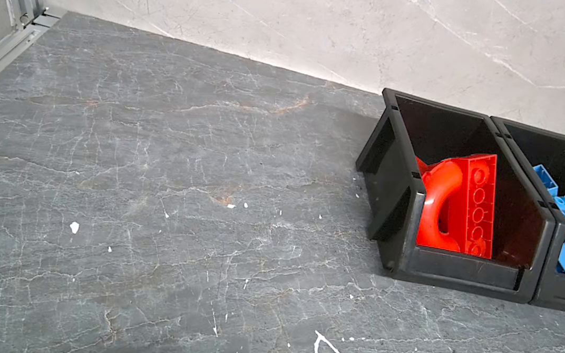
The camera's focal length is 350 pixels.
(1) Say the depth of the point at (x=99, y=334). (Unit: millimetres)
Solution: 214 millimetres.
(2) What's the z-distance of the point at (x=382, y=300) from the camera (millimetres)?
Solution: 298 millimetres.
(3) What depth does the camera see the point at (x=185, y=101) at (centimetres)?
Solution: 41.2 centimetres.
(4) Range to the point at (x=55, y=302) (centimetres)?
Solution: 21.9 centimetres.
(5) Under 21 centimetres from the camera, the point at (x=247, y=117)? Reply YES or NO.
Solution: NO.
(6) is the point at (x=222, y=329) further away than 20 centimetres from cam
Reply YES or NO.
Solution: YES.
